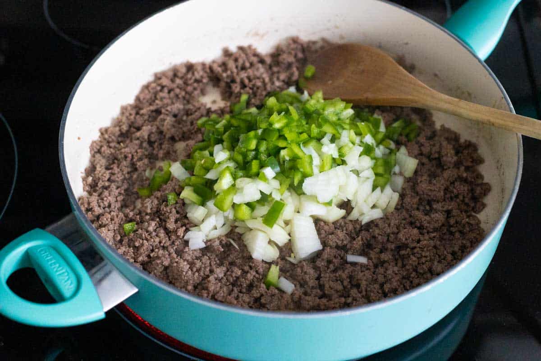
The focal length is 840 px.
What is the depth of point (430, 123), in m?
0.548
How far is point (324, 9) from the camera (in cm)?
56.5
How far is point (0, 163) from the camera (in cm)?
53.0
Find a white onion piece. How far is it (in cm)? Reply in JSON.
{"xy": [304, 237], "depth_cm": 48.0}
